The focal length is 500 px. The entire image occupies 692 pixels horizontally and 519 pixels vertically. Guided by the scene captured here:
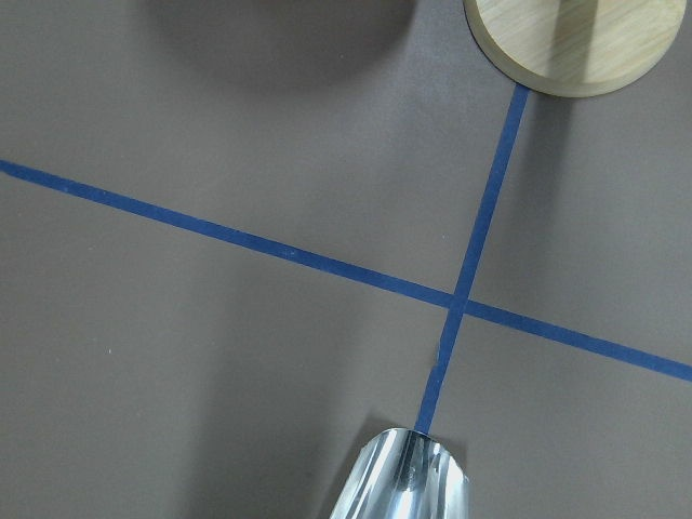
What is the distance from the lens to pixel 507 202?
0.342 m

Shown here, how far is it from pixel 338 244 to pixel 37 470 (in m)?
0.260

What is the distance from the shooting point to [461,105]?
13.69 inches

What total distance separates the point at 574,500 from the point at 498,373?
9.6cm

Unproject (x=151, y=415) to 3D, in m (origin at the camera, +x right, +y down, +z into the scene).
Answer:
(-0.133, 0.109, 0.342)

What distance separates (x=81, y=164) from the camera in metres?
0.355

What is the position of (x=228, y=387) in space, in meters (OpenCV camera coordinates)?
(-0.080, 0.089, 0.342)

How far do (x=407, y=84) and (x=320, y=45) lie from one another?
2.66 inches

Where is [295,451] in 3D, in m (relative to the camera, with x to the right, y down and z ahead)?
(-0.034, 0.131, 0.337)

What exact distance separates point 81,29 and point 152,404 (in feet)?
0.901

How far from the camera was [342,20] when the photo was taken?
0.355 metres

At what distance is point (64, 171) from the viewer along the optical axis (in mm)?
355

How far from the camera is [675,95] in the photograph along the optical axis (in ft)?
1.124

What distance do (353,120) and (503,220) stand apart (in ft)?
0.410

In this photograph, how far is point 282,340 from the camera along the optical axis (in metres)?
0.342

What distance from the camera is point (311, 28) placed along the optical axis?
13.99 inches

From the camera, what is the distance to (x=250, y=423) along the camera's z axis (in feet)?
1.114

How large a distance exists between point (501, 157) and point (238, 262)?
19.6cm
